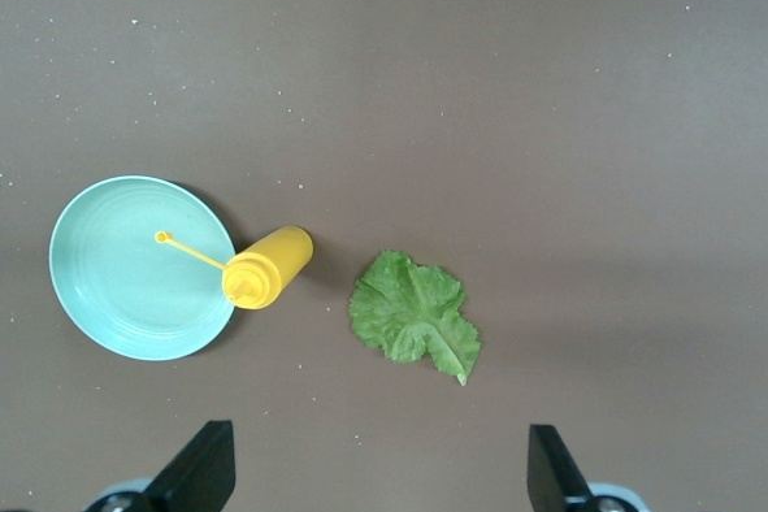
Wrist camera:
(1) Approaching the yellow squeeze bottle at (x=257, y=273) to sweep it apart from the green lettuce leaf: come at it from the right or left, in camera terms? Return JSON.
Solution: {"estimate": "right"}
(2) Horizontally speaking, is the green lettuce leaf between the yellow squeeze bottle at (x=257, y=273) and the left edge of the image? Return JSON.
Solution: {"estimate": "no"}
